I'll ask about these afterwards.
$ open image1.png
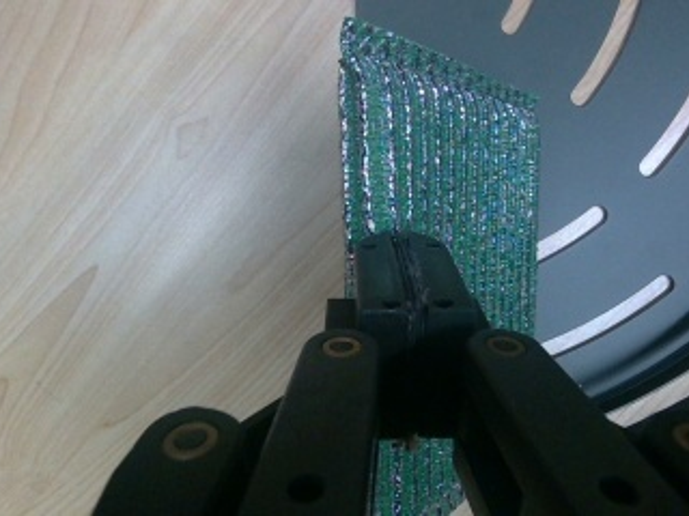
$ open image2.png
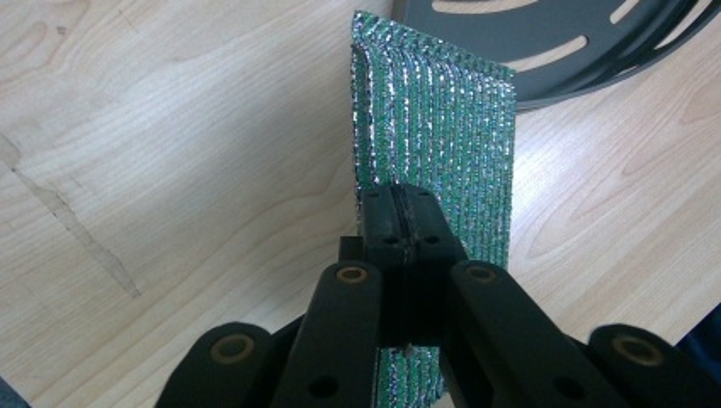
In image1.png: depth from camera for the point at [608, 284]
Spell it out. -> eight inches
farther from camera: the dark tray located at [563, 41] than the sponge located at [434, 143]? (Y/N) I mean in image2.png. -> Y
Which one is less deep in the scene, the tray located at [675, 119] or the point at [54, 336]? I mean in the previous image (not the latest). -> the tray located at [675, 119]
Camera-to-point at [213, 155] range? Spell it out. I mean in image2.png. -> eight inches
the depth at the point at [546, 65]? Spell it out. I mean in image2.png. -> nine inches
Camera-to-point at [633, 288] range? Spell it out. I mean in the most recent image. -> ten inches
